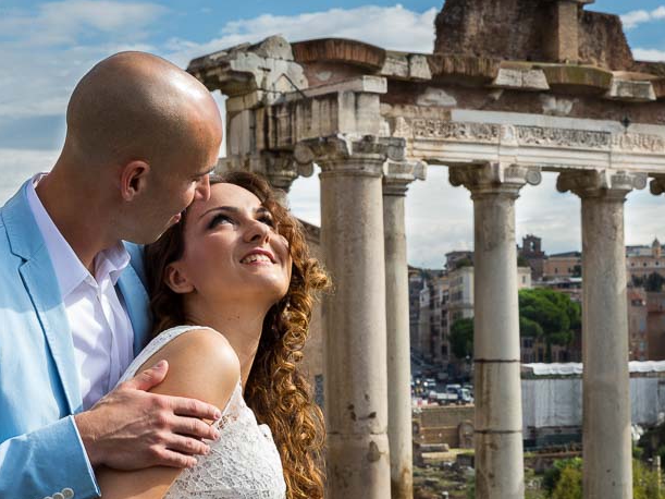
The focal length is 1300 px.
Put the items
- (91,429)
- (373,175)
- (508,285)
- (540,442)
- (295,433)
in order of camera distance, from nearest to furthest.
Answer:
(91,429)
(295,433)
(373,175)
(508,285)
(540,442)

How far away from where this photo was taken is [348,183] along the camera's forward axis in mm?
10498

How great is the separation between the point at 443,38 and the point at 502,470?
14.0ft

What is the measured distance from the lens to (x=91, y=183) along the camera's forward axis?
2.69m

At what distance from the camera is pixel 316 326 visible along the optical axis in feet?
101

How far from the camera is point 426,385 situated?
75325 millimetres

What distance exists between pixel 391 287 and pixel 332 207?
202 centimetres

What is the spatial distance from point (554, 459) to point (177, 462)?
46.6 m

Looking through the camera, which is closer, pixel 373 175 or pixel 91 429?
pixel 91 429

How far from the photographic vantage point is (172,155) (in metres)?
2.64

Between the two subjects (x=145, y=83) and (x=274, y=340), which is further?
(x=274, y=340)

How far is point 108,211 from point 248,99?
27.2 feet

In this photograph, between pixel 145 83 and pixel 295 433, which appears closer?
pixel 145 83

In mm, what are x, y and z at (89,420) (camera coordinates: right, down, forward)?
(-460, 322, 2447)

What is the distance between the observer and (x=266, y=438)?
2.83 m

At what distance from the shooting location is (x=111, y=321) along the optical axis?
9.43 ft

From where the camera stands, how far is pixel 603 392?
42.3 ft

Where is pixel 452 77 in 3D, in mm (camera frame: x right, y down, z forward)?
(1084, -1553, 11947)

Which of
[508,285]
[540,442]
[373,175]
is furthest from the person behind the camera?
[540,442]

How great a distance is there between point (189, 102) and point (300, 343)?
0.83 m

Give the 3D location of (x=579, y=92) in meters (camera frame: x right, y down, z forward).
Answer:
(2.40, -1.53, 12.85)

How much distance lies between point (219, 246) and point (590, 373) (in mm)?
10453

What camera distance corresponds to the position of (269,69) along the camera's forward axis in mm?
10814
